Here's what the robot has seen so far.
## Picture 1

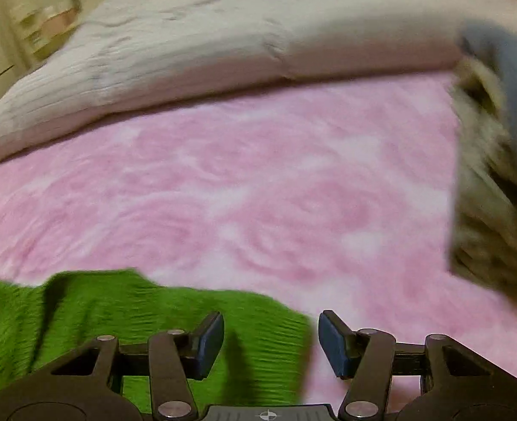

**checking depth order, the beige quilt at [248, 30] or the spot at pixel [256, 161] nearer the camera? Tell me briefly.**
The spot at pixel [256, 161] sits closer.

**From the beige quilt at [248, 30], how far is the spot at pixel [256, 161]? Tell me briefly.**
Roughly 263 millimeters in a straight line.

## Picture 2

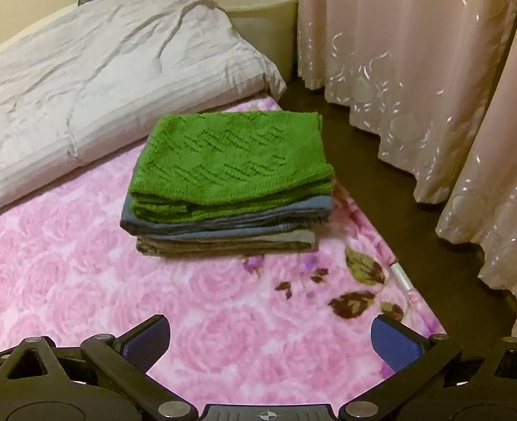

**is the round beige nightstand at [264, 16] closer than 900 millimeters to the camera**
no

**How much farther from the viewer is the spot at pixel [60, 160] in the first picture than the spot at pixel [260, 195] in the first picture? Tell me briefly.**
It's 171 millimeters deeper.

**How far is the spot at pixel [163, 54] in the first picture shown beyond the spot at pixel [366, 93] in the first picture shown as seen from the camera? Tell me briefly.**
Depth difference is 101 millimeters.

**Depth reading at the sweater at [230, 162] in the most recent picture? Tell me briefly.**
The sweater at [230, 162] in the most recent picture sits about 467 millimeters away.

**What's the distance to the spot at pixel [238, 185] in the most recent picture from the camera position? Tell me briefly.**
Its depth is about 438 millimeters.

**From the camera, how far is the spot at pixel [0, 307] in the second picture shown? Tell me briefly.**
Looks like 514 millimeters.

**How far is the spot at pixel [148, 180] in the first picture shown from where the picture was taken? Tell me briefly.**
313 millimeters, roughly.

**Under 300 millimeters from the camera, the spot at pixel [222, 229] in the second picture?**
no

